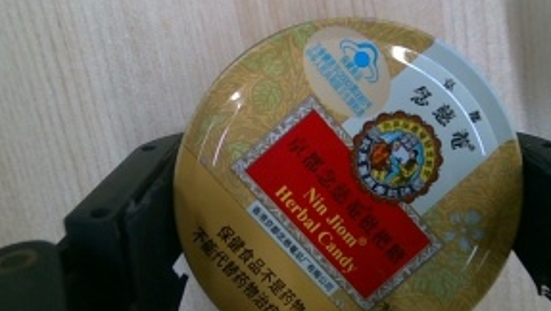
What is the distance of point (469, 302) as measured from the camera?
0.08 meters

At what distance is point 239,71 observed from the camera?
68 millimetres

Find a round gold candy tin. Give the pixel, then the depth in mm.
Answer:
(346, 189), 81 mm

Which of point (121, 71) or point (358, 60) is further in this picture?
point (121, 71)

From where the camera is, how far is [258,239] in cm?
7.7

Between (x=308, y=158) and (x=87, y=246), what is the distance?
0.127ft

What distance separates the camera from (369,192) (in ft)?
0.27

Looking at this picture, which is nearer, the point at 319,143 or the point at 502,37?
the point at 319,143

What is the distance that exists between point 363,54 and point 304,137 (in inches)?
0.80

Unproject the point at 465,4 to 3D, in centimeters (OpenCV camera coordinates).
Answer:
(4.7, -3.7, 9.7)

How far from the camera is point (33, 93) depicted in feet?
0.34

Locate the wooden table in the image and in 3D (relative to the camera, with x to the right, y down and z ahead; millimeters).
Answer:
[45,12], at (-54, -34, 99)

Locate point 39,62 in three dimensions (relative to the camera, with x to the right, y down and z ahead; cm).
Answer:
(-5.6, -2.2, 10.1)

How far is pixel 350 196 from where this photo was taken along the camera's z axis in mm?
81

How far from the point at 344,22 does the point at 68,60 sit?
6.7 centimetres

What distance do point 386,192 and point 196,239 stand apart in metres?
0.04

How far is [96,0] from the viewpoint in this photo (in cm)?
9.9

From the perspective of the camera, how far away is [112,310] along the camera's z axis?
0.219 feet
